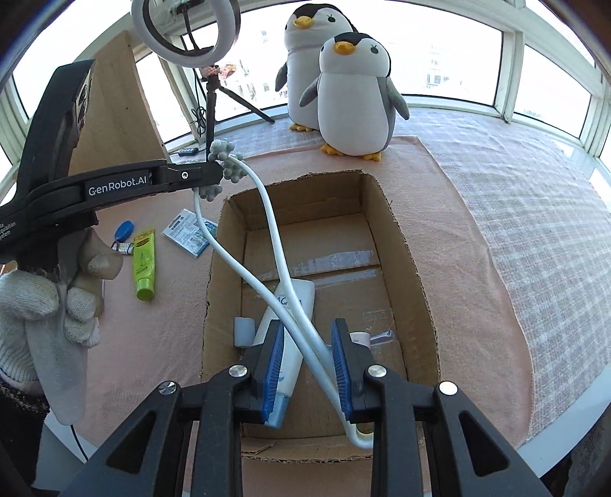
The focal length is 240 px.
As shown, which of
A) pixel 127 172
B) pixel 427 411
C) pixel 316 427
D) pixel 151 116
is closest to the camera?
pixel 427 411

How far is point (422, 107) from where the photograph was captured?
47.1 centimetres

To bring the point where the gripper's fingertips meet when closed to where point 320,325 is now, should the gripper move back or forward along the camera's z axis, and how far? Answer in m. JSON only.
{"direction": "forward", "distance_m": 0.094}

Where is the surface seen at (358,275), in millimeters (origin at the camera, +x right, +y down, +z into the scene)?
(55, 10, 244)

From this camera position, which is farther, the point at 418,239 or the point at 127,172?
the point at 418,239

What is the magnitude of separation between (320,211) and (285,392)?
20.6 centimetres

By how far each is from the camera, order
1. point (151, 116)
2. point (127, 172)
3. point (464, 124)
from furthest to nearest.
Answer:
point (464, 124)
point (151, 116)
point (127, 172)

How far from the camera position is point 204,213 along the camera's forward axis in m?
0.35

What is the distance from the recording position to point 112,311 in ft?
0.92

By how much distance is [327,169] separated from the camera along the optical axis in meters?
0.35

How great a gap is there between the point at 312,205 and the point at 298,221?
0.093 feet

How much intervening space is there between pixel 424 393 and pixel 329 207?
9.58 inches

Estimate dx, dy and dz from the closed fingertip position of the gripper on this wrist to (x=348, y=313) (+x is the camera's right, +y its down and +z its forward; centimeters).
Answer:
(4.0, 1.1, 9.5)

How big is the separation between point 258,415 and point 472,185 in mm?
408

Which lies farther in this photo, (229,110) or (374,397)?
(229,110)

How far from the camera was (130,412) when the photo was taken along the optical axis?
193 mm

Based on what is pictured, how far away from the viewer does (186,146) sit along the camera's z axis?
1.734ft

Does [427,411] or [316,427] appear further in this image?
[316,427]

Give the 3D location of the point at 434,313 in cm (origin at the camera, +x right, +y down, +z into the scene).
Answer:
(13.0, 4.9, 21.1)

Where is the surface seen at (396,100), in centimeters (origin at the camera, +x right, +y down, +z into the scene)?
(13.1, -23.9, 26.4)

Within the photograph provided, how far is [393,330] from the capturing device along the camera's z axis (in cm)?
20.7

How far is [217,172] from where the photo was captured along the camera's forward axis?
0.17 meters

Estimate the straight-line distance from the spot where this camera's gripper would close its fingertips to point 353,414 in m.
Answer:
0.07

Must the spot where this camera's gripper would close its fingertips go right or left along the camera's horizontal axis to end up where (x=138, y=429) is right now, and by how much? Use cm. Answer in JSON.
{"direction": "left", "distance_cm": 5.2}

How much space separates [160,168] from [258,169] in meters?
0.30

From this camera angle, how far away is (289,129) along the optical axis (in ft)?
1.51

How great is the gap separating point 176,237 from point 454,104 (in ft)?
2.50
